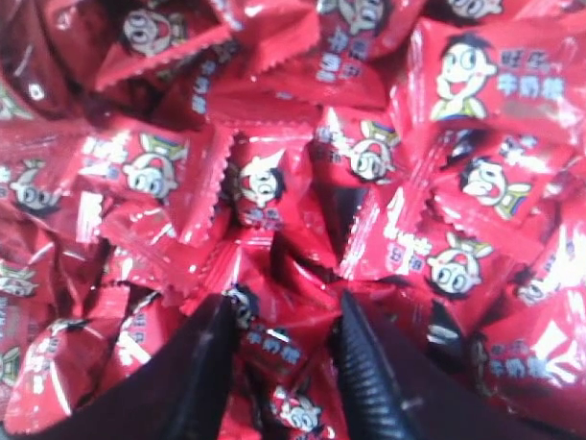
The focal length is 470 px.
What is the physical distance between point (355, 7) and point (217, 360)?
76 mm

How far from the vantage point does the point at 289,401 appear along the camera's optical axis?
114 millimetres

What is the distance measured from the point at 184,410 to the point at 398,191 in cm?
7.0

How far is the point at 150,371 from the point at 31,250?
0.235 feet

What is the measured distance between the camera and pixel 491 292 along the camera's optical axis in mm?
115

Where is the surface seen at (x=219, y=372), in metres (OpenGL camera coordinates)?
(-0.015, -0.031, -0.100)

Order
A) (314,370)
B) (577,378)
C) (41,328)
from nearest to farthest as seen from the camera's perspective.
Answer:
1. (577,378)
2. (314,370)
3. (41,328)

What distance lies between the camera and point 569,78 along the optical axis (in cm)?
8.8

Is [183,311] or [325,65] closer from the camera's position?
[325,65]

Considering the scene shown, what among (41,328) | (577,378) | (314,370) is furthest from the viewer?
(41,328)

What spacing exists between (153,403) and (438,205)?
3.03 inches

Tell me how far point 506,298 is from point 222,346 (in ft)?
0.23

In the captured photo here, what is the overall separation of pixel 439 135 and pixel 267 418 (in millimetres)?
76

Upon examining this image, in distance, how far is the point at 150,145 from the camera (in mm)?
107

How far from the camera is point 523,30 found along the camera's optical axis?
0.09 metres

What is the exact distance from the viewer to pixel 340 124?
0.11 metres

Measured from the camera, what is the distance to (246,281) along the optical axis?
114 mm

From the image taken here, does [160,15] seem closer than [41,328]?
Yes

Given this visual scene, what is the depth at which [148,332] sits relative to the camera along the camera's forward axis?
13.1 centimetres

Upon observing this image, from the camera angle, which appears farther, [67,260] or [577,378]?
[67,260]

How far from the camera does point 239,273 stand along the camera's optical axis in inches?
4.50

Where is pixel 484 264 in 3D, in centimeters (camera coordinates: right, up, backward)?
(4.5, -1.0, -11.3)

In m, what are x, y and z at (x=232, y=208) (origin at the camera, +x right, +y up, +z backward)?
(-0.015, 0.003, -0.121)
